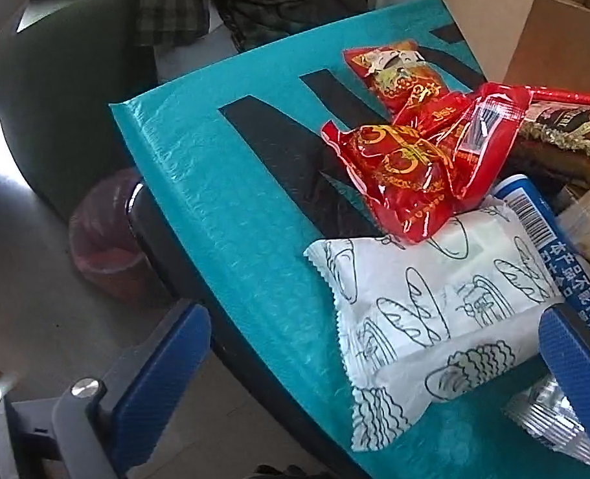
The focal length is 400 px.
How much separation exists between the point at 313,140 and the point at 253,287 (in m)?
0.093

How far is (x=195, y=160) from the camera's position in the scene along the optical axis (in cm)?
20.5

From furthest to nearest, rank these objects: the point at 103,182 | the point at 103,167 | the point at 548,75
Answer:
the point at 103,167, the point at 103,182, the point at 548,75

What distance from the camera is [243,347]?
0.542ft

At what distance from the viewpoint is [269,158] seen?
20.8cm

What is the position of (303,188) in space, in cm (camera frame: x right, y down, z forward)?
(0.4, -2.5, 20.0)

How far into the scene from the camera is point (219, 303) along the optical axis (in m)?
0.168

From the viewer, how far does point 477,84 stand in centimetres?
25.1

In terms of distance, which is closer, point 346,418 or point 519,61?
point 346,418

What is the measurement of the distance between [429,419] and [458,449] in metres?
0.018

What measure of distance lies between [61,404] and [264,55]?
9.86 inches

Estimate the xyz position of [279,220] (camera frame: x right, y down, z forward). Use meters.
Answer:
(-0.007, -0.009, 0.189)

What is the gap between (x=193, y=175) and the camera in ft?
0.653

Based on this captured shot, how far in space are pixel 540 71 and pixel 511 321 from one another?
0.192 m

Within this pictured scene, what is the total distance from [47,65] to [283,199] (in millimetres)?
773

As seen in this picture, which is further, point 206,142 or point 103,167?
point 103,167

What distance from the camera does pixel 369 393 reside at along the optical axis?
13.0 cm

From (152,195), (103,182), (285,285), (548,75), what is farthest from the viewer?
(103,182)

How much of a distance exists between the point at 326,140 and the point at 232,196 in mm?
55

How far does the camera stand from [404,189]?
0.153m

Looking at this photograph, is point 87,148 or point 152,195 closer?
point 152,195

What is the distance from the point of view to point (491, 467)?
12.7 cm

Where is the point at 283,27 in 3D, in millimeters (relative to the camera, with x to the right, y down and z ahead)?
(-36, -410, 702)
